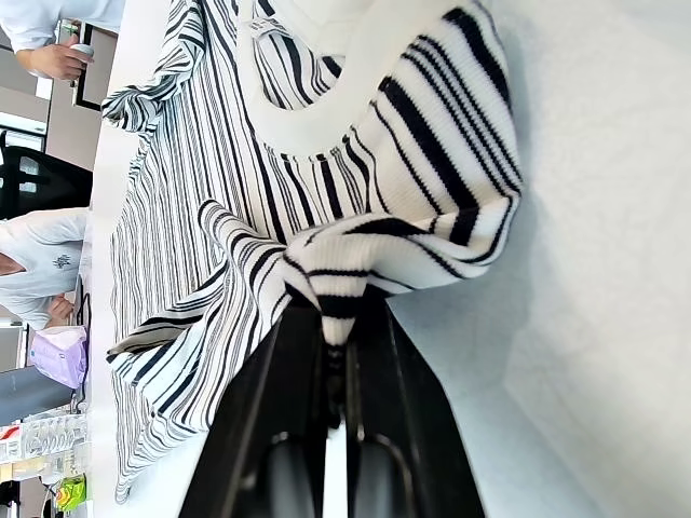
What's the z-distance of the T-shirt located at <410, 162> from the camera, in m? 0.09 meters
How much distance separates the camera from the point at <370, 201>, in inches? 4 inches
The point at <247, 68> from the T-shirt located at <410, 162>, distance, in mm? 149 millimeters
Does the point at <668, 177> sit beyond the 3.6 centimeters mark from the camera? Yes
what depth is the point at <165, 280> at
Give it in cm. 29 centimeters
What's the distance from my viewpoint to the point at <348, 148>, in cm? 11 centimeters
